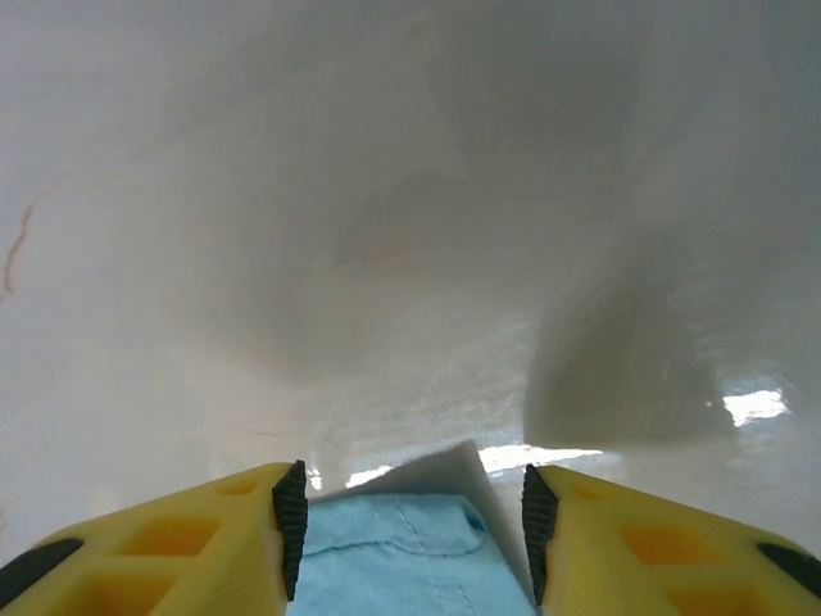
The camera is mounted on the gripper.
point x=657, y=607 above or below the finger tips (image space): below
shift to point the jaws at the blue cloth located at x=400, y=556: left by 0.3 cm, then down by 3.5 cm
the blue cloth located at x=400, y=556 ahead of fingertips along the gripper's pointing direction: 1.2 cm
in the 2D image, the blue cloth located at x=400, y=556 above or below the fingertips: below
